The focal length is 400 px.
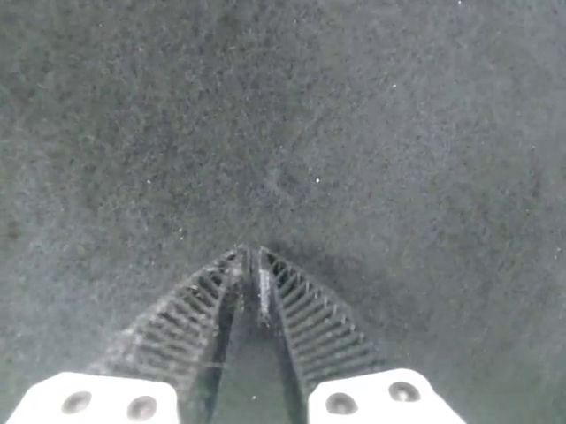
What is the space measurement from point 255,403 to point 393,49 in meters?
0.132

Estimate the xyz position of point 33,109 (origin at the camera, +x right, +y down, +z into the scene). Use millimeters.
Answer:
(-78, -31, 129)

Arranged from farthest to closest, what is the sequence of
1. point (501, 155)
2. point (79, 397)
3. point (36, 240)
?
point (501, 155) → point (36, 240) → point (79, 397)

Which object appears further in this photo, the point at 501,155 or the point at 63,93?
the point at 501,155

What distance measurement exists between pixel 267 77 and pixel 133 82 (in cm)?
4.5

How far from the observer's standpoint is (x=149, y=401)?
7.3cm

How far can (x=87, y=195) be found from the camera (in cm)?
12.9

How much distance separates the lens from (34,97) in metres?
0.129

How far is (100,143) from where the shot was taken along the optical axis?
0.131 m

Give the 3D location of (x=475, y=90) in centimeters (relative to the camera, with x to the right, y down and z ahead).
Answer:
(7.4, -4.4, 15.2)

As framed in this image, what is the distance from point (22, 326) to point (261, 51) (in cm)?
11.9

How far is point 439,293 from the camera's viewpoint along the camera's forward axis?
0.144 metres

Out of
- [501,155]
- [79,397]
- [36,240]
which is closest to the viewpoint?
[79,397]

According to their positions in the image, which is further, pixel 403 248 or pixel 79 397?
pixel 403 248

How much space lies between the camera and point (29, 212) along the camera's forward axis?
0.127 m

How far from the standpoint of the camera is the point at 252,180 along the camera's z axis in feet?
0.450

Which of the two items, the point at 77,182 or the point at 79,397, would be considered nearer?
the point at 79,397

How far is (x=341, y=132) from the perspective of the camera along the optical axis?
14.2cm

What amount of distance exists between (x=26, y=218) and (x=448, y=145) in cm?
14.6

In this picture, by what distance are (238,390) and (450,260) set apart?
0.282 ft

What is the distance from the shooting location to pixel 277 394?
13.2cm

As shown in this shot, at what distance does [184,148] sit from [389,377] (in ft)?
0.306

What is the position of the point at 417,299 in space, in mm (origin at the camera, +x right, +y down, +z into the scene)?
(49, 33, 143)
